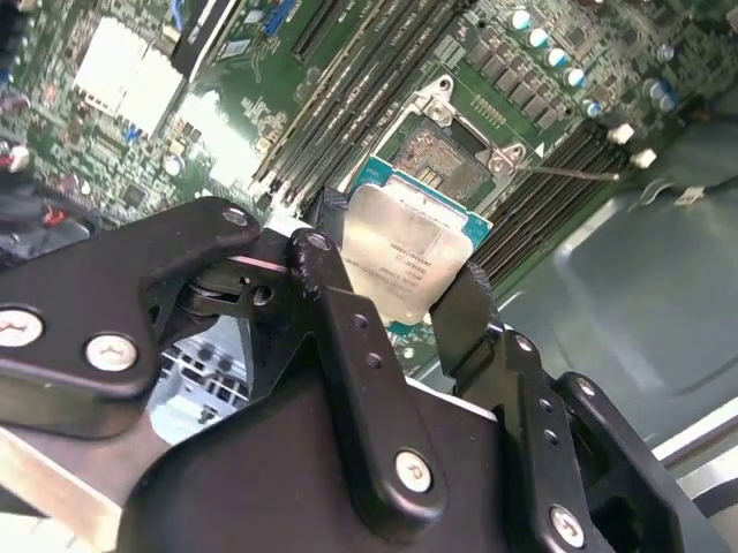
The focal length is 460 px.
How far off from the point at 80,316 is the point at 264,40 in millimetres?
209

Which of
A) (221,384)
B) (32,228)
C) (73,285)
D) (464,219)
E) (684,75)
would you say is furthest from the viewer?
(221,384)

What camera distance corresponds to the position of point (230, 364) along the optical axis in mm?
354

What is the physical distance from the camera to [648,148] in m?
0.242

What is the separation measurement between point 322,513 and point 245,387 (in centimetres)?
30.8

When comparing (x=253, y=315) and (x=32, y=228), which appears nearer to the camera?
(x=253, y=315)

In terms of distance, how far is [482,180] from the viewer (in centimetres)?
26.3

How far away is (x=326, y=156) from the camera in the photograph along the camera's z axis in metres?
0.258

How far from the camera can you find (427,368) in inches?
12.98

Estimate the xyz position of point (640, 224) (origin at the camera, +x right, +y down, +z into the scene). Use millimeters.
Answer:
(149, -27, 246)

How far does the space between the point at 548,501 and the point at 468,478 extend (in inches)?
0.50

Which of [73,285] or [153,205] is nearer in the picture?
[73,285]

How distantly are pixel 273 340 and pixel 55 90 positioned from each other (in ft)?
0.758

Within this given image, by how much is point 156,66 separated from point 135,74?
12 mm

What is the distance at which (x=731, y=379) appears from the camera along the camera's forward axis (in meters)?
0.153

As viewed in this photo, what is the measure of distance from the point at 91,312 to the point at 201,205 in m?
0.044

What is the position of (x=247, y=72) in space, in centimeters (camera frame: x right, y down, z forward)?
(-6.3, -10.6, 23.9)

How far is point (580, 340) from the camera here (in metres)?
0.229

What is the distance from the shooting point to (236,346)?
34.5cm

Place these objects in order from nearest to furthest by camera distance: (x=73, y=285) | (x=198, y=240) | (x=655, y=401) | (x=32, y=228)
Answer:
(x=73, y=285) < (x=198, y=240) < (x=655, y=401) < (x=32, y=228)

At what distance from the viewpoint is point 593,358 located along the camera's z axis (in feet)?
0.710

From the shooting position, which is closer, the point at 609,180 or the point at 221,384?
the point at 609,180

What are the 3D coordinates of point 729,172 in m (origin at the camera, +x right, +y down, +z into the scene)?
(0.169, -0.047, 0.211)
